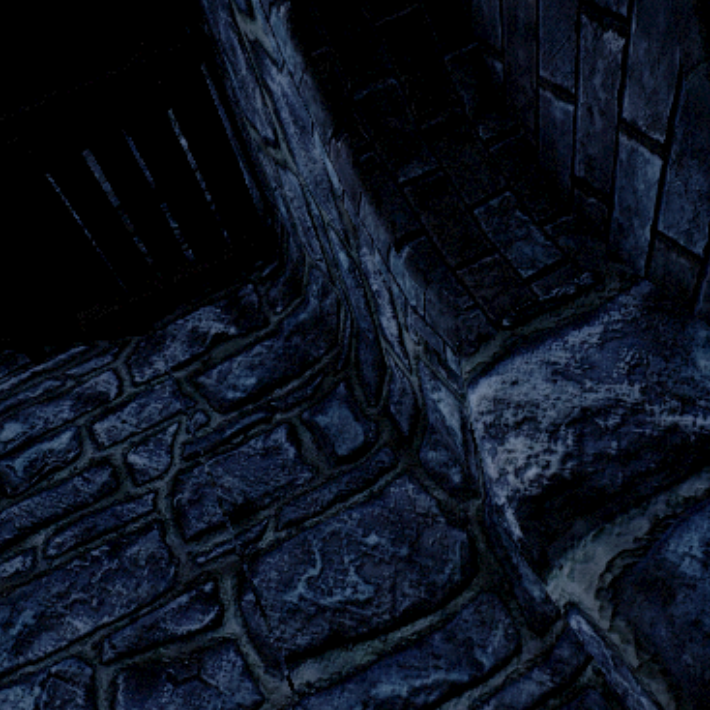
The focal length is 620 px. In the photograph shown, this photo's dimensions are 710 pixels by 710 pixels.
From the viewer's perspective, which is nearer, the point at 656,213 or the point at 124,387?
the point at 656,213

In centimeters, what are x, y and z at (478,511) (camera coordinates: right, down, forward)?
(60, 77, 289)

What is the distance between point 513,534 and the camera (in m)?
1.68

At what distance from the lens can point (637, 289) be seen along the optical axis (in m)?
1.87

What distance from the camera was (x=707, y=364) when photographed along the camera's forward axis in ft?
5.31

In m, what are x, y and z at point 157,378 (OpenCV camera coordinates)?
(-1.42, 0.20, 4.60)

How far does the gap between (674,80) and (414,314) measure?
1022mm

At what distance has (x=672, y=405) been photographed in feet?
5.10

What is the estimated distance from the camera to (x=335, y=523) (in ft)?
11.1

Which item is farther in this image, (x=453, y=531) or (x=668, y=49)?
(x=453, y=531)

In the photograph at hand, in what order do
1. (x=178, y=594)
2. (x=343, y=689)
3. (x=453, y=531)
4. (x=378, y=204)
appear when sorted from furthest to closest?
(x=178, y=594)
(x=453, y=531)
(x=343, y=689)
(x=378, y=204)

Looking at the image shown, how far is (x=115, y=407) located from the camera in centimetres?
449

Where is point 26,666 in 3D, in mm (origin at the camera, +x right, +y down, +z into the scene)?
(-1769, 1681, 3211)

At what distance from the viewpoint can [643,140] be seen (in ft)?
5.54

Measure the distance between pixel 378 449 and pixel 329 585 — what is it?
85 centimetres

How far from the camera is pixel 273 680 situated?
9.32ft

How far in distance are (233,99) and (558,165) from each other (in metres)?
2.81

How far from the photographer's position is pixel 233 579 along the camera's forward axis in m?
3.29

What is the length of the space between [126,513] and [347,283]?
1942 mm

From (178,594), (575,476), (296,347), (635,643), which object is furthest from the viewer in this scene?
(296,347)

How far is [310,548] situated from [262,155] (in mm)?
2519

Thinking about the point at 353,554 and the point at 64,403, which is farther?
the point at 64,403

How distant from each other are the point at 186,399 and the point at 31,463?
3.67ft
